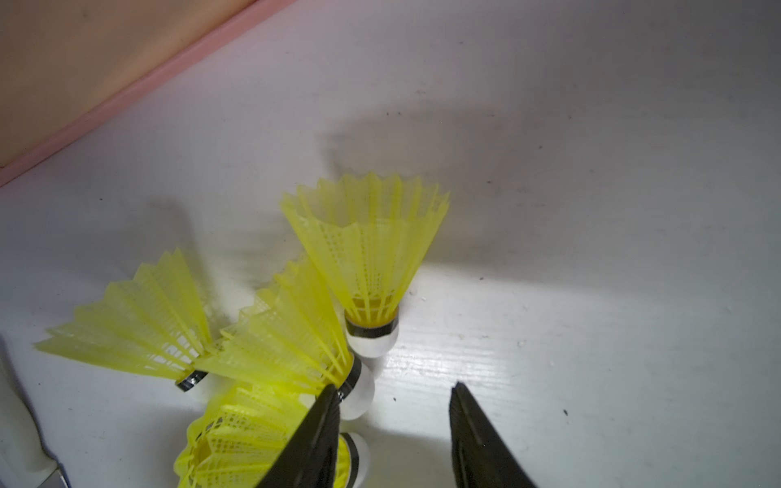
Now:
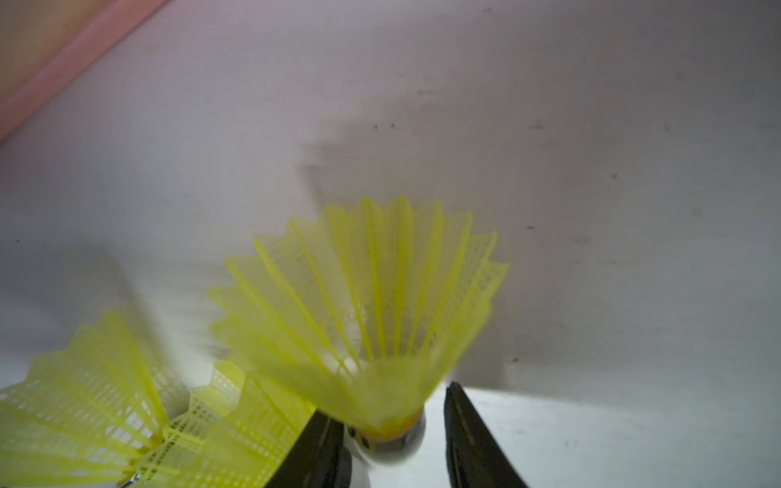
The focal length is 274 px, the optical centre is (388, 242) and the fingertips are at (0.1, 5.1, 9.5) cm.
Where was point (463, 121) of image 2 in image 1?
[442, 112]
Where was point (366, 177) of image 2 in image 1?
[373, 150]
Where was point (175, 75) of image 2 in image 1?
[247, 76]
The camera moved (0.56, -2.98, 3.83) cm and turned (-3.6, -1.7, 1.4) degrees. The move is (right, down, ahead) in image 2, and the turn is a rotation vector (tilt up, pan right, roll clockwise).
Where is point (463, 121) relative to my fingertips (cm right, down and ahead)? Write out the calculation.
In image 1: (442, 112)
Lens distortion: small, but non-square pixels can throw off triangulation
Estimated depth ≈ 7.9 cm
Right of the camera ≈ 2.2 cm
Down from the camera ≈ -3.3 cm
Offset = (right, down, depth) − fingertips = (2.2, -3.3, 7.9) − (0.1, 5.1, 9.5) = (2.1, -8.4, -1.6) cm
Between the fingers? no
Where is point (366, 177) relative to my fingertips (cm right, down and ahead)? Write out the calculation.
In image 1: (373, 150)
Lens distortion: small, but non-square pixels can throw off triangulation
Estimated depth ≈ 8.8 cm
Right of the camera = (x − centre x) × depth ÷ focal length = (366 − 388) × 8.8 ÷ 274 = -0.7 cm
Down from the camera = (y − centre y) × depth ÷ focal length = (177 − 242) × 8.8 ÷ 274 = -2.1 cm
Offset = (right, down, depth) − fingertips = (-0.7, -2.1, 8.8) − (0.1, 5.1, 9.5) = (-0.8, -7.2, -0.7) cm
Between the fingers? no
